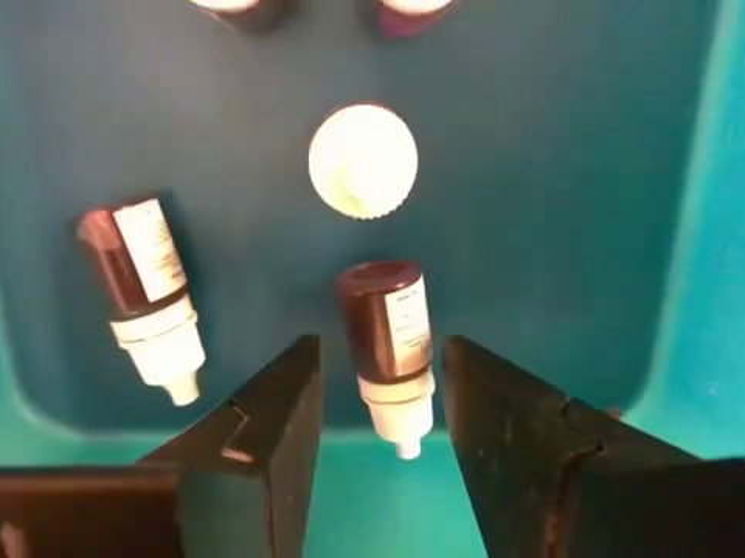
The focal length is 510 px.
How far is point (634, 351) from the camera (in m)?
0.13
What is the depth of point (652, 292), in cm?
12.5
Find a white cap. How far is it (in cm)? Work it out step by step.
Location: (362, 152)
Endpoints: (363, 104), (363, 217)
Span in pixels = 217 - 104 = 113 px
Real span ≈ 1.8 cm
Depth = focal length × real span / span in pixels = 510 × 1.8 / 113 = 8.1 cm
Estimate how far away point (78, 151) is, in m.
0.11
